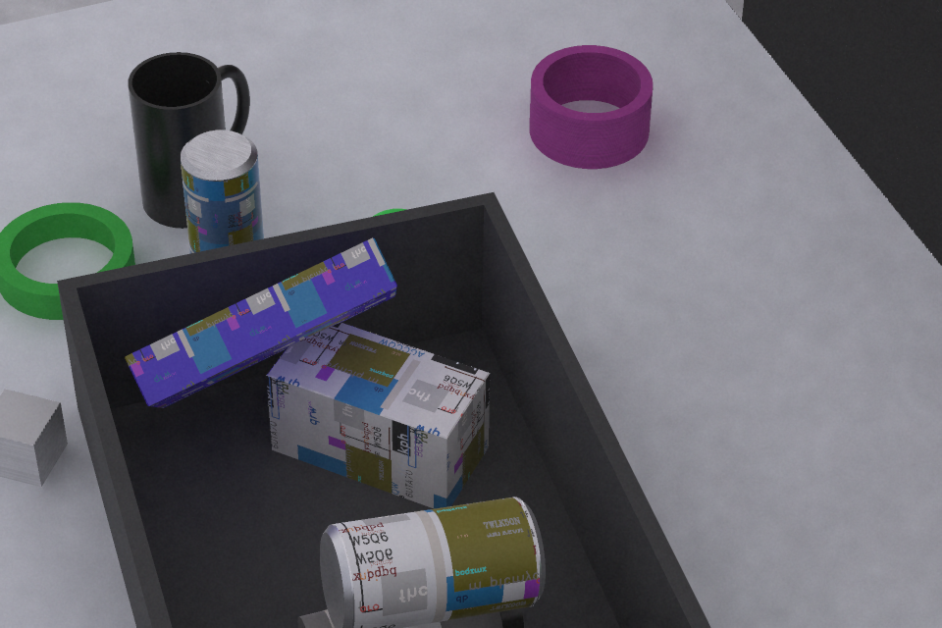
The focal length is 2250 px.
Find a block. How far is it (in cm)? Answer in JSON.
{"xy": [29, 437], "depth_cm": 147.7}
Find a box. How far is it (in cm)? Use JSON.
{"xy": [262, 325], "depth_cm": 141.5}
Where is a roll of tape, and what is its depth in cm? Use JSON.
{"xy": [52, 229], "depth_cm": 167.0}
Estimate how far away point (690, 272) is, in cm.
165.8
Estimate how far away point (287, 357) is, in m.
1.483
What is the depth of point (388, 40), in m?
1.858
